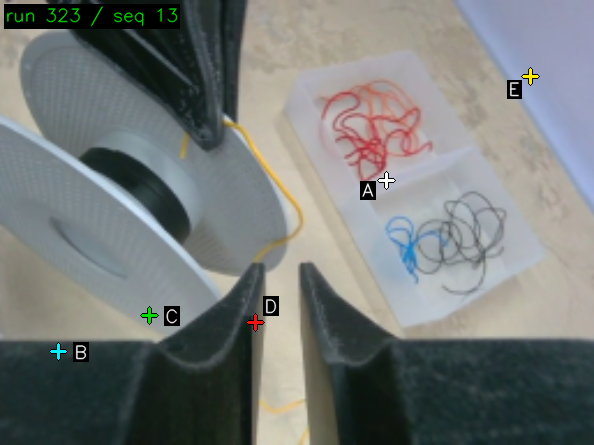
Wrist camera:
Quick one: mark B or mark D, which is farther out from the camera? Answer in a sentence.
That's mark D.
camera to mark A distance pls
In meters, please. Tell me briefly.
0.423 meters, roughly.
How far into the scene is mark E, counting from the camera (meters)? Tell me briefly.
Approximately 0.631 meters.
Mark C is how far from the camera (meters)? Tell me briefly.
Depth: 0.246 meters.
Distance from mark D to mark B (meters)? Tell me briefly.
approx 0.064 meters
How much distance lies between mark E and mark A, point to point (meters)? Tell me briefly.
Approximately 0.385 meters.
